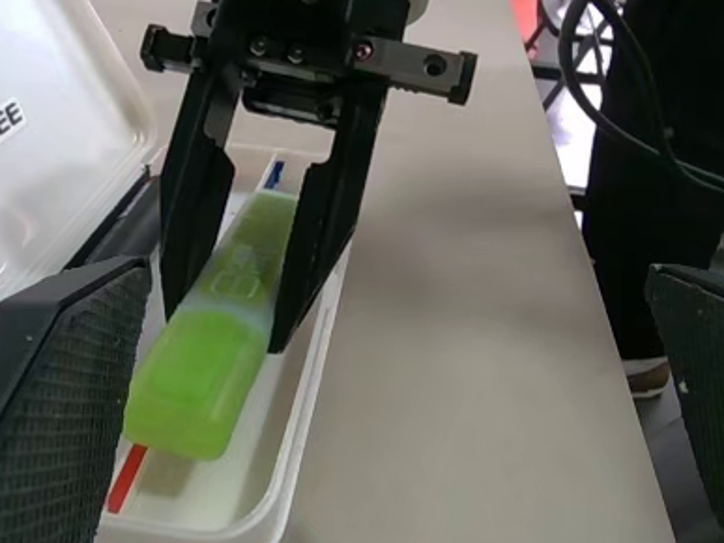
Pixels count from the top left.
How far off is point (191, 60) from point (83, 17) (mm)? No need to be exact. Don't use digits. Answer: ninety-five millimetres
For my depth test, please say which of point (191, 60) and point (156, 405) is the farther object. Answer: point (191, 60)
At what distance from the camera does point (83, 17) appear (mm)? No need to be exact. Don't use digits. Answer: two hundred seventy-four millimetres
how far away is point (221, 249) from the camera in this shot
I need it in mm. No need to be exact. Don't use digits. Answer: two hundred twenty-two millimetres
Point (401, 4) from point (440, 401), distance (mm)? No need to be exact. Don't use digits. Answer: one hundred sixteen millimetres
